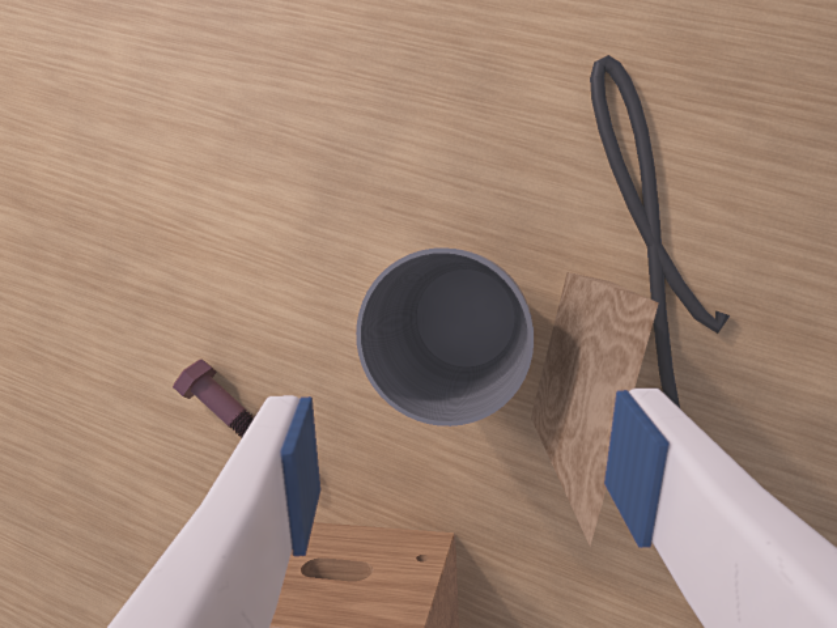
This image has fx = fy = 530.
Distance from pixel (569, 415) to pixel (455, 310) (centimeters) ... 6.0
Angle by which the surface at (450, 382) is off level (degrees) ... 79
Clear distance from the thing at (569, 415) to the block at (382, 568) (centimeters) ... 5.7
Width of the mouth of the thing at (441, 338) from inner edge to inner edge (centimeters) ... 4.8
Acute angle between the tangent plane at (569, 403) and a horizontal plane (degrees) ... 80
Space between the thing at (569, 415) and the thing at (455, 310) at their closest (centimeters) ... 1.2
